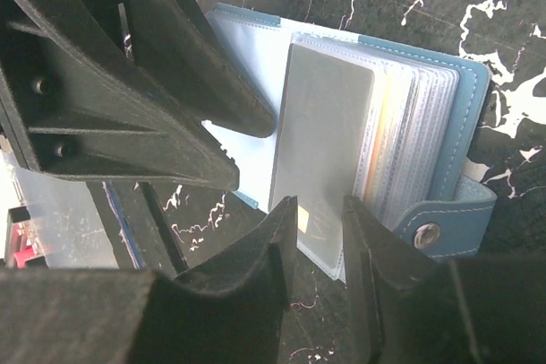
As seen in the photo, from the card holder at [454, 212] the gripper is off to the left.
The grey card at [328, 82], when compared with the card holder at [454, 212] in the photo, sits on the left.
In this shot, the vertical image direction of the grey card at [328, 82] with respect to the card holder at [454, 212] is up.
